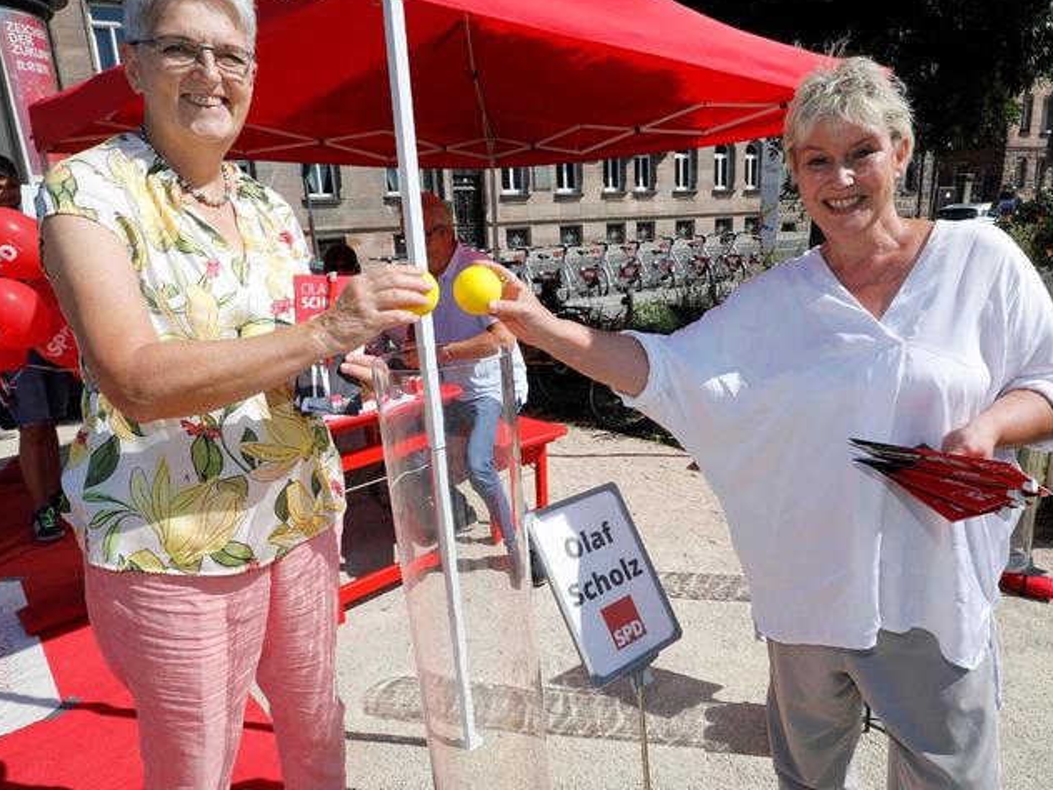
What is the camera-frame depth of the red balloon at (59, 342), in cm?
243.8
